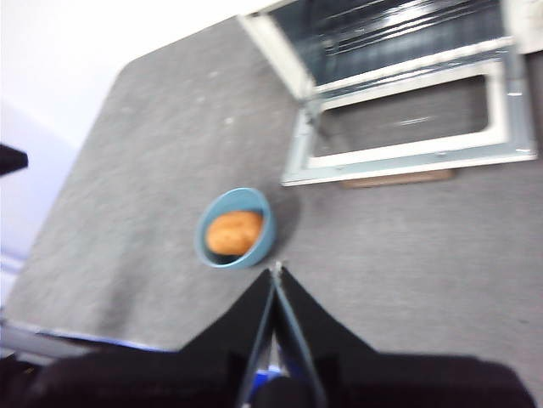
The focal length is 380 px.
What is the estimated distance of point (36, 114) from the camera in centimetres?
148.1

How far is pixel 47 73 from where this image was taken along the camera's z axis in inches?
48.90

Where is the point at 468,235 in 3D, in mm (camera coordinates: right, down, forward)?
(202, 35, 408)

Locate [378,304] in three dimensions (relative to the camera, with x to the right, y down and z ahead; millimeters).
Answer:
(110, 112, 422)

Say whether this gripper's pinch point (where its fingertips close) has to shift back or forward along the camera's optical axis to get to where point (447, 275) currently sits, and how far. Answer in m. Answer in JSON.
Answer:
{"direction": "forward", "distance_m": 0.266}

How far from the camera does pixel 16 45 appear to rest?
3.789ft

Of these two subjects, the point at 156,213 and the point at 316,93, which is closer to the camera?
the point at 316,93

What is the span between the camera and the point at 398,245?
0.44m

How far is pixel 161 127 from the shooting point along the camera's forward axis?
0.84 m

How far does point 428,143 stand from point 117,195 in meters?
0.63

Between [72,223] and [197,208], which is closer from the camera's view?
[197,208]

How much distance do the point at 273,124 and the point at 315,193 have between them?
17.9cm

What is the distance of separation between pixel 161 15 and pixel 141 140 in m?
0.36

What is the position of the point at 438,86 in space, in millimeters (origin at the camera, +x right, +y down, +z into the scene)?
(218, -159, 523)

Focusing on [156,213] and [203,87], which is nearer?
[156,213]

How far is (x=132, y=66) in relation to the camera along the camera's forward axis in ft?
3.58

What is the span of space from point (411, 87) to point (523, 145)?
0.17 metres

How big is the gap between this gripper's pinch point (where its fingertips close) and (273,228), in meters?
0.39

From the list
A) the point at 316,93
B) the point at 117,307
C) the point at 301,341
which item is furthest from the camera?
the point at 117,307

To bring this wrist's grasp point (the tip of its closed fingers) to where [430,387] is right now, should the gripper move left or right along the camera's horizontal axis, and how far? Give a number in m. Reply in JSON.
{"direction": "right", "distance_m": 0.021}

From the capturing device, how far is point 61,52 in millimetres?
1151

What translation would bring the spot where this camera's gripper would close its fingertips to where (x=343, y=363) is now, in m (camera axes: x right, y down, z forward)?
(0.010, -0.002, -0.077)

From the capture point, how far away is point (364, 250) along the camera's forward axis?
1.516 ft

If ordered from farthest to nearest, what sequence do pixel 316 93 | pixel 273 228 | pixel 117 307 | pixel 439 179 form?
pixel 117 307
pixel 316 93
pixel 273 228
pixel 439 179

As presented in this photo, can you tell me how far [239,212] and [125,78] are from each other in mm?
750

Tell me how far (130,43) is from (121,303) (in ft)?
2.52

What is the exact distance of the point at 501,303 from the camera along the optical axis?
36.4 cm
